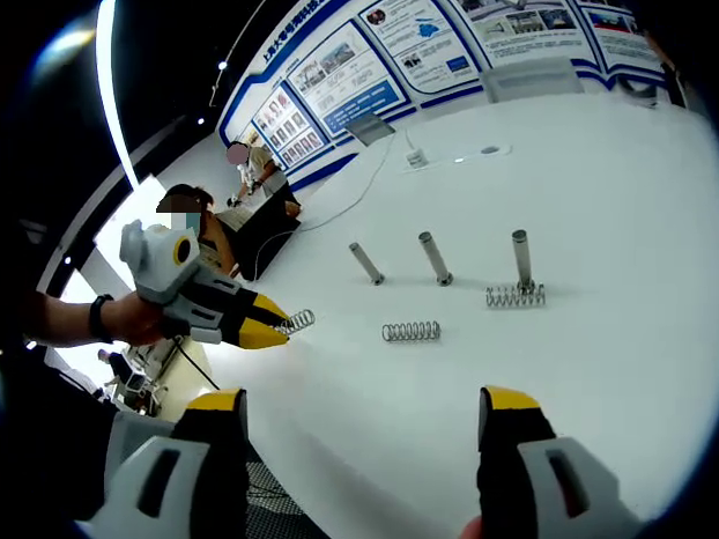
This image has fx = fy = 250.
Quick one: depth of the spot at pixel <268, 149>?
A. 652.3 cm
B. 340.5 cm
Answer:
B
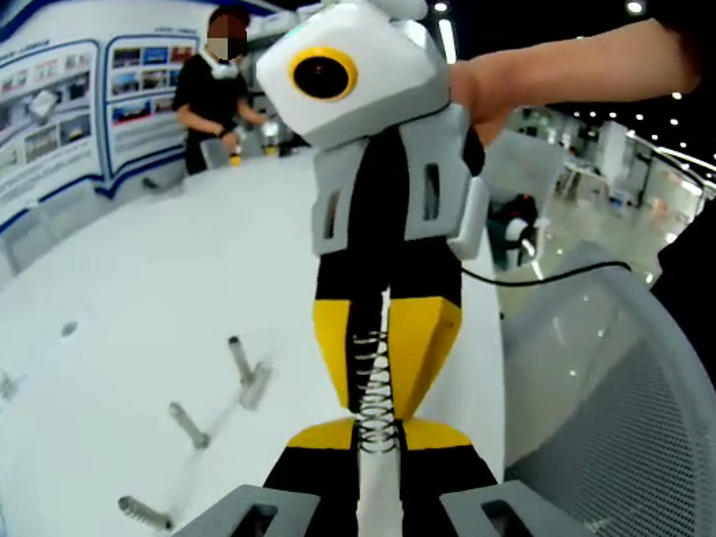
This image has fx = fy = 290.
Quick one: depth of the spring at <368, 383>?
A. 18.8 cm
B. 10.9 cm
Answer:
B
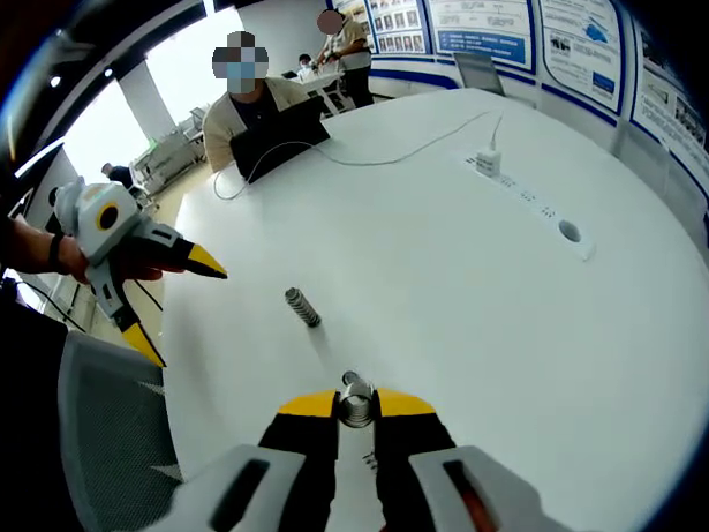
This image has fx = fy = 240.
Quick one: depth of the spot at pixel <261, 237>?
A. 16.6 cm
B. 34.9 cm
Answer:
B
